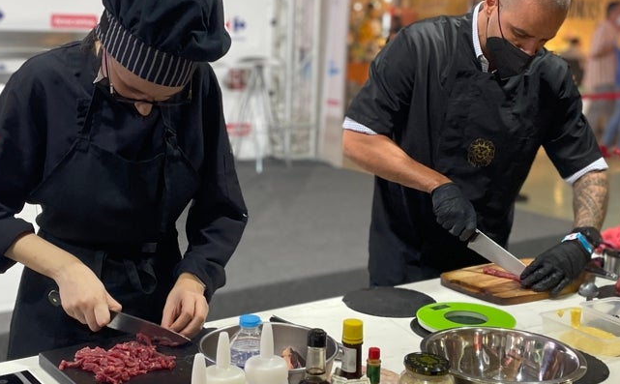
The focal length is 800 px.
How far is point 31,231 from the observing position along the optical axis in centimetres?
158

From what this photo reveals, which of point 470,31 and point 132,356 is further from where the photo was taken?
point 470,31

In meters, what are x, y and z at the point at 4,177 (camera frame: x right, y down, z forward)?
(-0.62, -0.03, 1.59)

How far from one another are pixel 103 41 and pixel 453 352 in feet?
3.04

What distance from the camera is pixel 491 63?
231 centimetres

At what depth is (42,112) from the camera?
5.26ft

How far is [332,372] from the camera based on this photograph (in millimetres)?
1416

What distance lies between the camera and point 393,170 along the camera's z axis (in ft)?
7.55

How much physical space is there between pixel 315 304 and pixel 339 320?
146 mm

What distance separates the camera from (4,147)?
1.56 m

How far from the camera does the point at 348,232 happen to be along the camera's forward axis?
18.6ft

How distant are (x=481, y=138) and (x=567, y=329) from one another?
2.05ft

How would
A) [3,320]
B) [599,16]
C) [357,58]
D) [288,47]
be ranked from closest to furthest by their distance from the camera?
1. [3,320]
2. [288,47]
3. [357,58]
4. [599,16]

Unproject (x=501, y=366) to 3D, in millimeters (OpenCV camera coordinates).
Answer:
(385, 350, 1661)

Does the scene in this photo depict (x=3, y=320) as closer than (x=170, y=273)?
No

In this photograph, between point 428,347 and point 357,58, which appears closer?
point 428,347

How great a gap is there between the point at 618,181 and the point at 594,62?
1.96 metres

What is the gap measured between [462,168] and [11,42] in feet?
13.4

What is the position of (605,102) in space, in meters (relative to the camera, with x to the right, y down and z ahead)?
(3.29, -1.01, 9.07)

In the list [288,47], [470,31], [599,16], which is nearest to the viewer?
[470,31]

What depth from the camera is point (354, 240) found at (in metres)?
5.50

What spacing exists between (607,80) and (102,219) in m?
8.73

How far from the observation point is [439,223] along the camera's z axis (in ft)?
7.52
